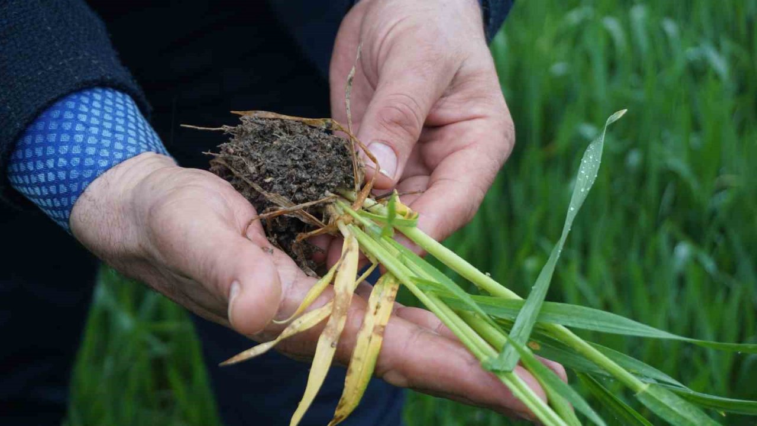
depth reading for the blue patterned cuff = 458 mm.
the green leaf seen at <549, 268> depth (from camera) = 398 mm.
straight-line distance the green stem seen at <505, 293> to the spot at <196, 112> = 222 mm.
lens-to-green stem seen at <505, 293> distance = 420 mm.
